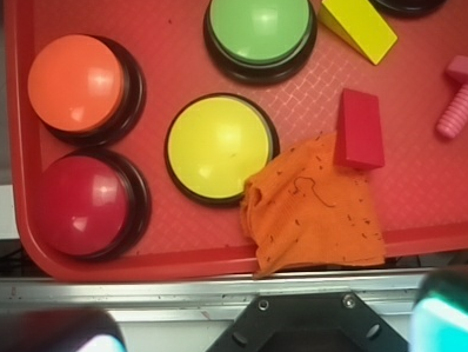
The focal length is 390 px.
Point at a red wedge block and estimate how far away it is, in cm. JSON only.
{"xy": [361, 128], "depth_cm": 28.4}
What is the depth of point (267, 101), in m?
0.302
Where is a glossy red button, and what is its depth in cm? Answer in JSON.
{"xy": [84, 204], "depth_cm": 26.2}
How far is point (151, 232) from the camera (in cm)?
29.8
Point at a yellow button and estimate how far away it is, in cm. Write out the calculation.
Location: (218, 145)
Endpoints: (181, 189), (253, 104)
Size in pixels = √((253 − 181)² + (189 − 104)²) = 111 px
Real size ≈ 7.9 cm
Depth = focal length × real size / size in pixels = 390 × 7.9 / 111 = 27.8 cm
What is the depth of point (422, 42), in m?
0.305
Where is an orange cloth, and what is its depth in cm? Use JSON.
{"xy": [312, 207], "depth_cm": 27.3}
